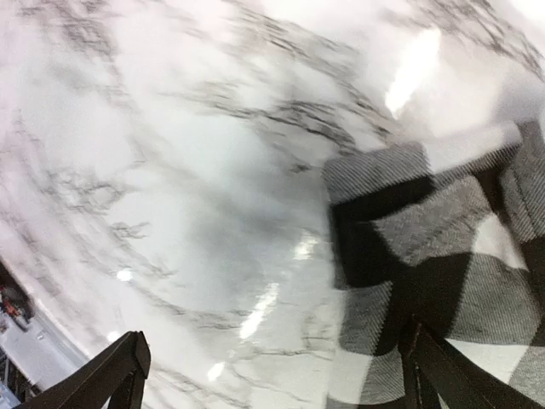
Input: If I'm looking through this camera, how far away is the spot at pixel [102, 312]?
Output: I'd say 212 millimeters.
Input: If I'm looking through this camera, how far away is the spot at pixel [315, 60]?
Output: I'd say 107 millimeters.
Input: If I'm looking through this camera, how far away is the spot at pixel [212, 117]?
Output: I'd say 129 millimeters.
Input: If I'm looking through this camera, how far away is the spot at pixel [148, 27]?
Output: I'd say 125 millimeters.
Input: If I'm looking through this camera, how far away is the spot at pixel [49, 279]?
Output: I'd say 237 millimeters.
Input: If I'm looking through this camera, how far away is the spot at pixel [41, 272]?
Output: I'd say 241 millimeters.
